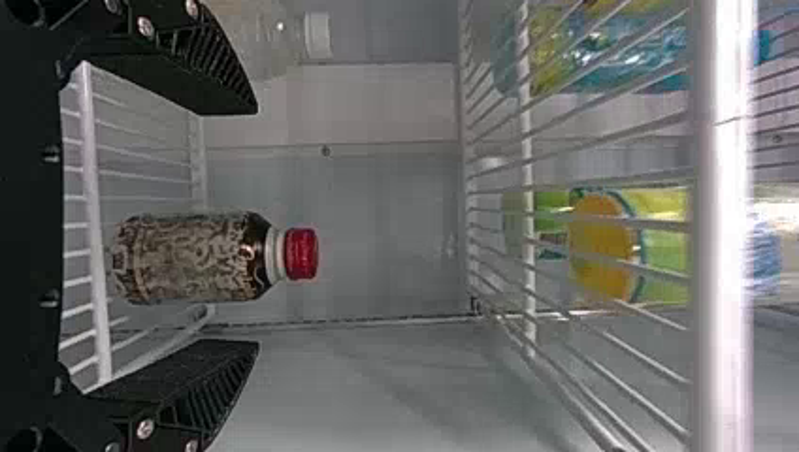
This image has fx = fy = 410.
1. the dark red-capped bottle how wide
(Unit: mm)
61 millimeters.
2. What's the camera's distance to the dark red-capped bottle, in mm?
265 millimeters.
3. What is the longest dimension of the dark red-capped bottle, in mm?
132 millimeters.
